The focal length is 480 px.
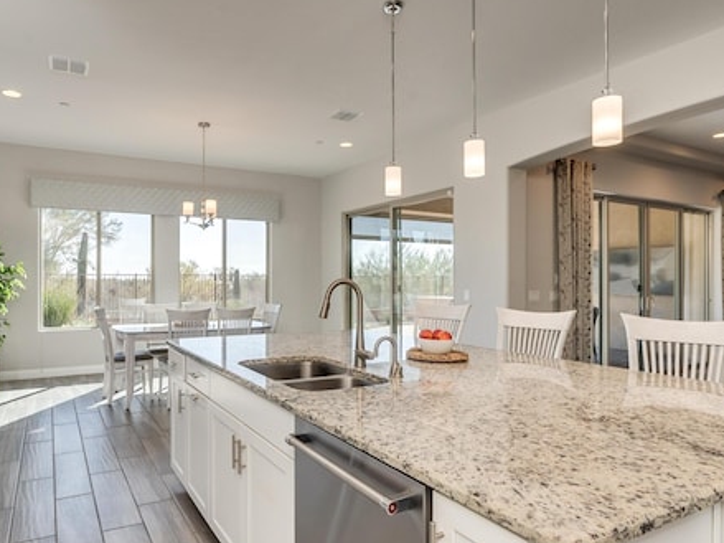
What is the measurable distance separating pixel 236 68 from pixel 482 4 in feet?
5.83

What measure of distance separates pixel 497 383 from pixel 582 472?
2.74ft

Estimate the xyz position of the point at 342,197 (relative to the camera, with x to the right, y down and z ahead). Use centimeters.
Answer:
(-34, -113, 739)

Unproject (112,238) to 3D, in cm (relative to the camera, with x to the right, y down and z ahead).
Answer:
(-338, -45, 618)

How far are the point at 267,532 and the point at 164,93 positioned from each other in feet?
12.1

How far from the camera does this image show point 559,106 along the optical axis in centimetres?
437

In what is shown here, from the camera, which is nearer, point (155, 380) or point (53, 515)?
point (53, 515)

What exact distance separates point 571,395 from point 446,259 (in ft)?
13.9

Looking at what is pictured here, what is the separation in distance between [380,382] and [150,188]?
550cm

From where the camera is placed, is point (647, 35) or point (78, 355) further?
point (78, 355)

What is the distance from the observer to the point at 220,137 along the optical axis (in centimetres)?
542

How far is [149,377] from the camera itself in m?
5.03

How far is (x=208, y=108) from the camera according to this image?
444 centimetres

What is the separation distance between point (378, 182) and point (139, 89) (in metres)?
3.44

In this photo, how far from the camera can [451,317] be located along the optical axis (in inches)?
121

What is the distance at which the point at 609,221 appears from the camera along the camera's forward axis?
20.7 ft

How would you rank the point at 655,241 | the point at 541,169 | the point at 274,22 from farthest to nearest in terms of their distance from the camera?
the point at 655,241 → the point at 541,169 → the point at 274,22

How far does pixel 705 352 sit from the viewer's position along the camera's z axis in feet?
7.01

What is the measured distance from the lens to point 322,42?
329 centimetres

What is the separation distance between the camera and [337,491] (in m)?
1.28

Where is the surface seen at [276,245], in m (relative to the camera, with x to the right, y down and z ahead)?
(-1.37, -0.42, 7.48)

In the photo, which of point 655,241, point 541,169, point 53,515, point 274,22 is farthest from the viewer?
point 655,241

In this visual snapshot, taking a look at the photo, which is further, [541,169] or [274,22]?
[541,169]
